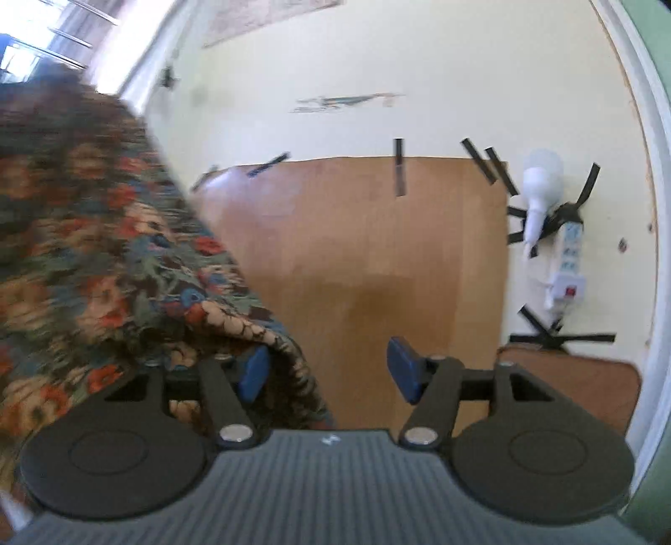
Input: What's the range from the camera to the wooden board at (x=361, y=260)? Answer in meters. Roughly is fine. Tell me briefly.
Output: About 0.57 meters from the camera.
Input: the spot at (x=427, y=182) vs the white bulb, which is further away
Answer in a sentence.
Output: The spot at (x=427, y=182), it's more distant.
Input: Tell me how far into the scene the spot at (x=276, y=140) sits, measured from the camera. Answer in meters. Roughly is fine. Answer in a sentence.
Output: The camera is 0.62 meters from the spot at (x=276, y=140).
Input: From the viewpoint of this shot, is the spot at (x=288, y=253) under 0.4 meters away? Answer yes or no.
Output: no
